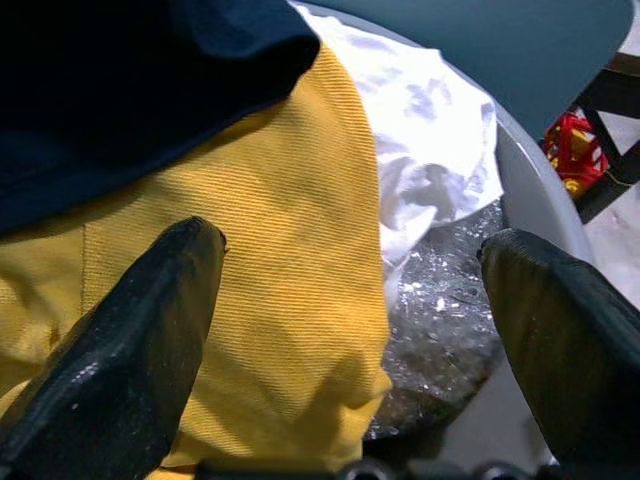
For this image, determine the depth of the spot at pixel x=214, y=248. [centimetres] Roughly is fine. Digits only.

10

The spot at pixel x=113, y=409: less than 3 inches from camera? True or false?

true

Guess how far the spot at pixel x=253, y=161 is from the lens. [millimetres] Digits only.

126

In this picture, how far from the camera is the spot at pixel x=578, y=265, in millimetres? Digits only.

75

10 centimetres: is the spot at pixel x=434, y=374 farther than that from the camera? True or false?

true

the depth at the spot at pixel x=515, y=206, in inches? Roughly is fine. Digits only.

8

